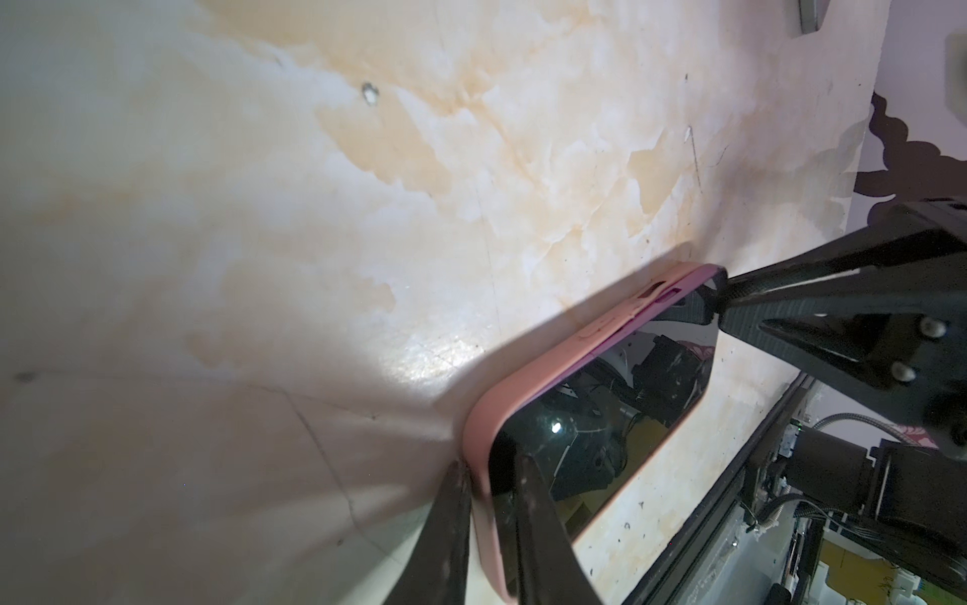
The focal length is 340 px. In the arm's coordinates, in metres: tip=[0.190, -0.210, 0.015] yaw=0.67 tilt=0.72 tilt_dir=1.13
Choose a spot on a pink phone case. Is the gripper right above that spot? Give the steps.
Pink phone case: pixel (515, 391)
Where the gripper would land: (486, 484)
Error right in the image ≈ 0.011 m
Error up in the image ≈ 0.022 m
Image right, in the arm's axes = (cos(yaw), sin(yaw)) = (cos(0.67), sin(0.67)) = (0.784, 0.621)
Image up, in the arm's axes = (-sin(yaw), cos(yaw)) = (-0.621, 0.784)
Move = error right × image right + error up × image up = 0.011 × (0.784, 0.621) + 0.022 × (-0.621, 0.784) = (-0.005, 0.024) m
New position = tip + move = (0.190, -0.210) + (-0.005, 0.024) = (0.185, -0.186) m
Length of the move = √((-0.005)² + 0.024²) = 0.025 m
Lined up (within 0.02 m)? 0.025 ≥ 0.02, so no
